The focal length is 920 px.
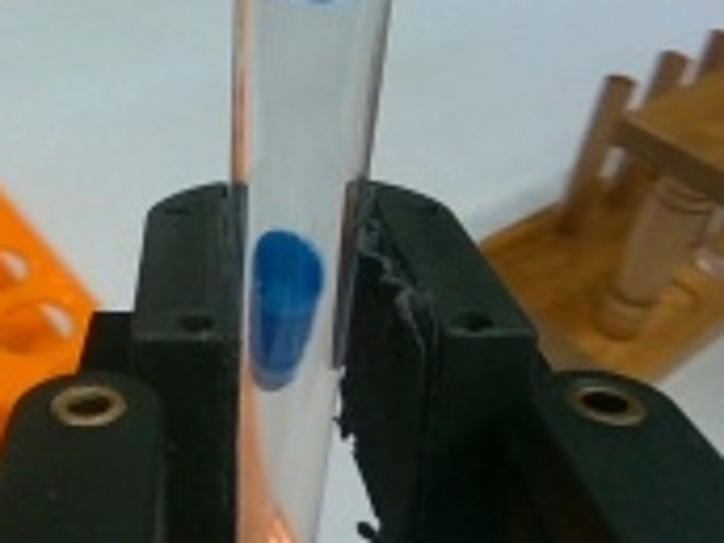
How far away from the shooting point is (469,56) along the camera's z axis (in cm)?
45.1

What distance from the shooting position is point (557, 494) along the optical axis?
0.232 ft

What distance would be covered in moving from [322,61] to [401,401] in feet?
0.105

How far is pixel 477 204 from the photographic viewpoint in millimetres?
358

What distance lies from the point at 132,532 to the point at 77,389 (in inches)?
0.69

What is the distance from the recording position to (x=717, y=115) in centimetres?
25.6

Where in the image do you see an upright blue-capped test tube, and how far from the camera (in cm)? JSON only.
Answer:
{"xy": [296, 170], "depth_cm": 7.4}

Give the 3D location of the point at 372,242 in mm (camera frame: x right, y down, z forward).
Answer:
(1, -3, 95)

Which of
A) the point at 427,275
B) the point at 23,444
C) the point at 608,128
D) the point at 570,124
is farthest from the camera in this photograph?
the point at 570,124

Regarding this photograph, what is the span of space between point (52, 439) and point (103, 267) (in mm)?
232

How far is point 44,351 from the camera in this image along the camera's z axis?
7.82 inches

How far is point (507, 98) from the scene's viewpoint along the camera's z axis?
16.76 inches

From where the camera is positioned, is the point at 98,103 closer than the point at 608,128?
No

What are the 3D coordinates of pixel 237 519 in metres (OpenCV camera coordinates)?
(-0.012, 0.024, 0.089)

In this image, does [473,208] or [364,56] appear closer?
[364,56]

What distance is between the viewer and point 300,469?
0.094m

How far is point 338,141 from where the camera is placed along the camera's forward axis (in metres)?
0.074

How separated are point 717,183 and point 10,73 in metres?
0.272
